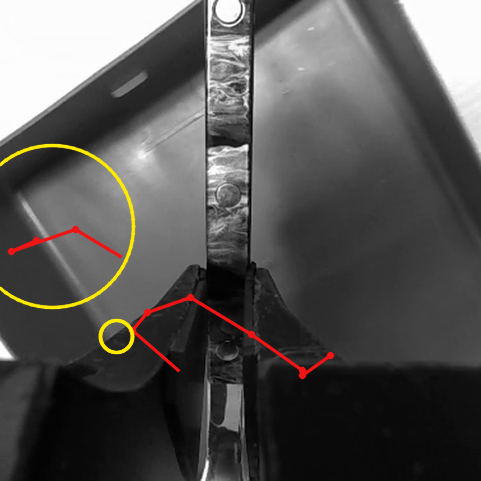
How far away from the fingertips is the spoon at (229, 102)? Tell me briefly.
Measured from the fingertips, the spoon at (229, 102) is 0.055 m away.
